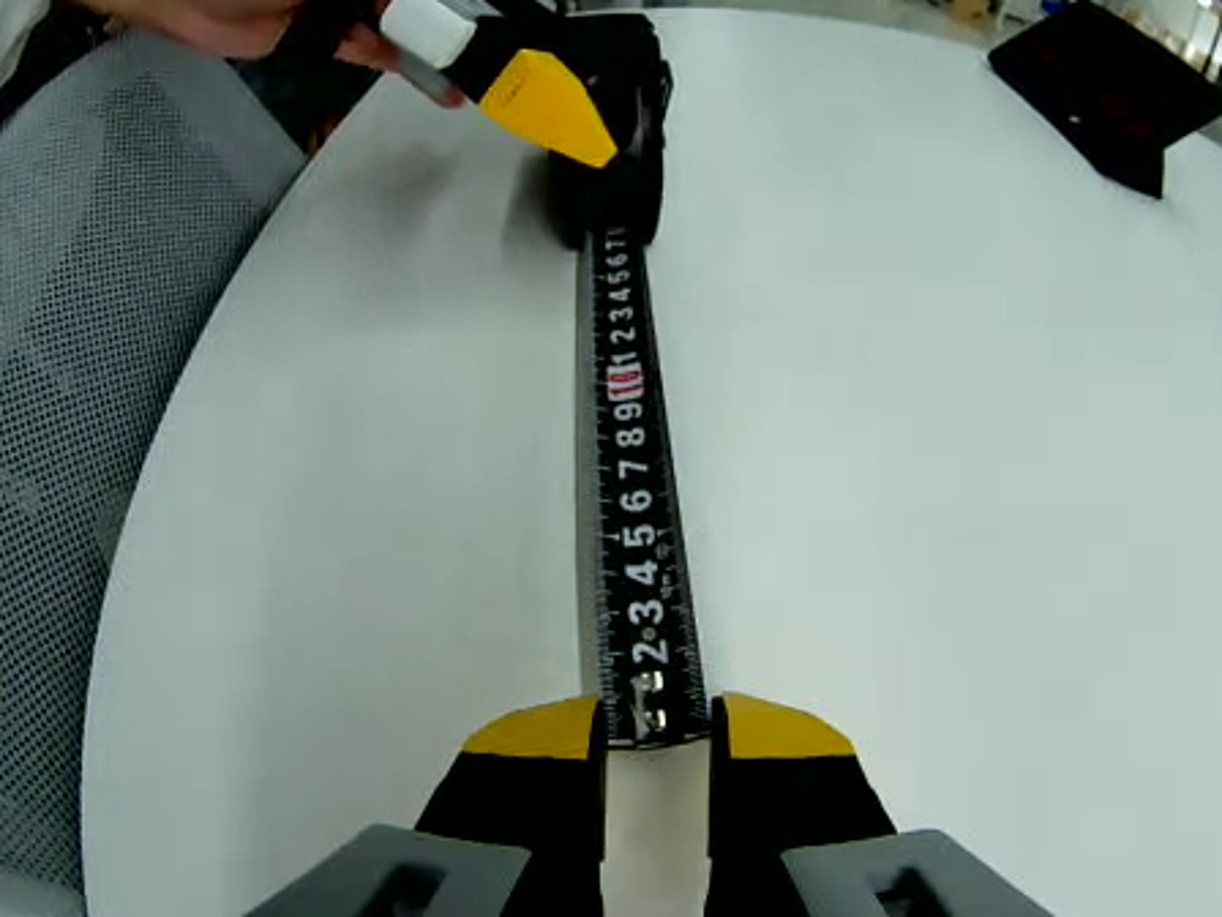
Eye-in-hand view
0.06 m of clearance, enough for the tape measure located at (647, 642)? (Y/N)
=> Y
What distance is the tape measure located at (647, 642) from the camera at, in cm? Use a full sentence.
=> Looking through the camera, the tape measure located at (647, 642) is about 12.3 cm away.
